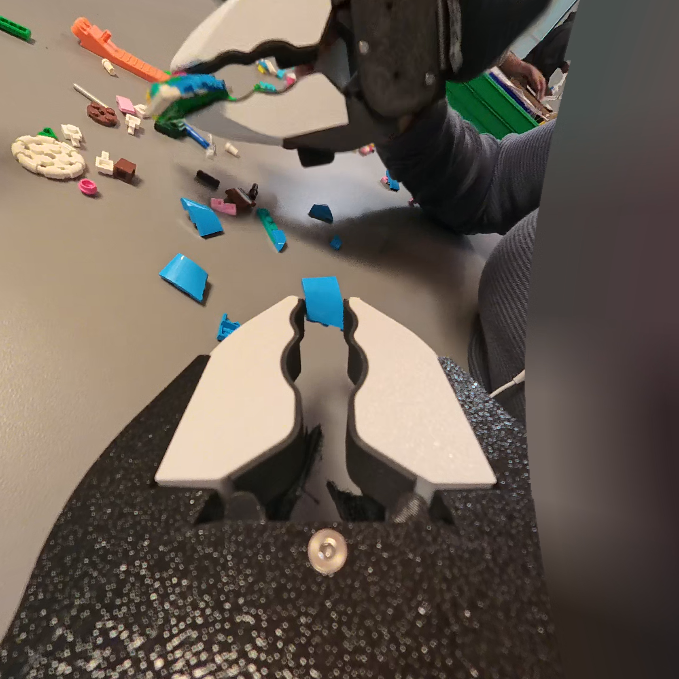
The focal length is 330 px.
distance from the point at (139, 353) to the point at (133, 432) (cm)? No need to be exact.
~8 centimeters.

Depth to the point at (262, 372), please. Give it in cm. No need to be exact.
~9 centimeters.

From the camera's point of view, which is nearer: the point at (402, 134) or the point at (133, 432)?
The point at (133, 432).

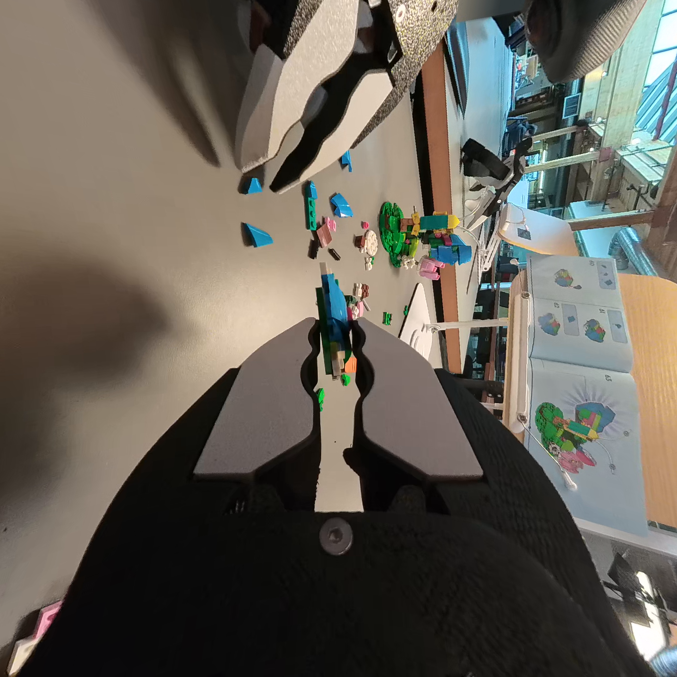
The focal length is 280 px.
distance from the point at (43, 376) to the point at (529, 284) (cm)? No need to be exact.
~55 centimeters.

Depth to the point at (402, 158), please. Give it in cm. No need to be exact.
~42 centimeters.

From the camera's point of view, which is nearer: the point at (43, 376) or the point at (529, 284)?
The point at (43, 376).

